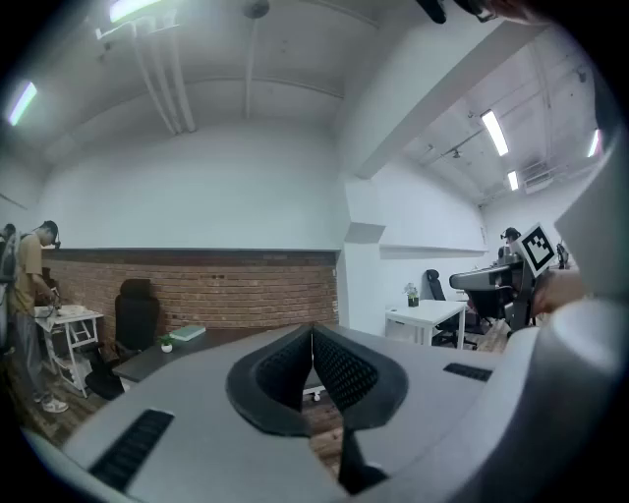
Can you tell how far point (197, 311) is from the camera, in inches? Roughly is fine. I'd estimate 41 inches.
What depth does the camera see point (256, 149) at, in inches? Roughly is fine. That's 52 inches.
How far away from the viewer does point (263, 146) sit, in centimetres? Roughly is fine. About 135 centimetres from the camera.
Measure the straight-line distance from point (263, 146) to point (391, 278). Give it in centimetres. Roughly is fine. My estimate is 211 centimetres.
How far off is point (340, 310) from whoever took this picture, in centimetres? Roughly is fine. Around 138 centimetres.
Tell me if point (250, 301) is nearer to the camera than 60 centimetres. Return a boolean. False
